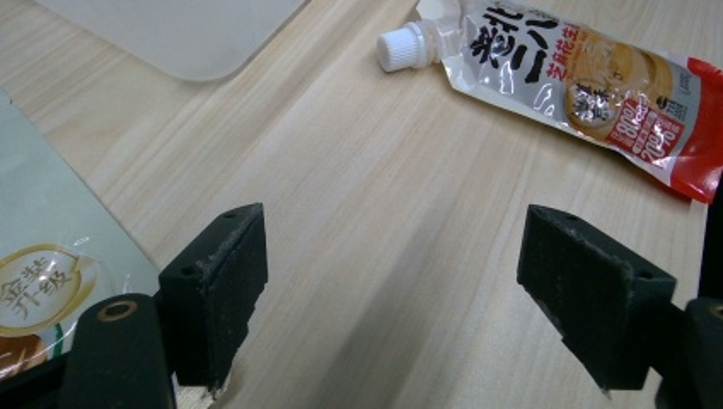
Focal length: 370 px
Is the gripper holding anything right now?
No, its jaws are open with nothing between them.

What depth does the camera see the spouted pouch located at (x=578, y=80) at, in mm? Tell me briefly.
172 mm, roughly.

Find the distance between the green pouch located at (x=43, y=256) and the camera. I need it in mm. Tell me briefly.
124 mm from the camera.

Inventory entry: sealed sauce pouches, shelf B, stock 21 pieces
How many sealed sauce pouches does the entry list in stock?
The entry lists 21 pieces.

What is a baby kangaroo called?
A joey.

From this vantage point, how far off is the surface at (x=594, y=365), in mm? Tell me briefly.
71 mm, roughly.

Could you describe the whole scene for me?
A dark gripper with two open jaws is above a light wood-grain surface. A red and white pouch with a white screw cap lies at the upper right, and a pale green package with a gold-edged oval label is at the left. Part of a translucent whitish item shows at the upper left.

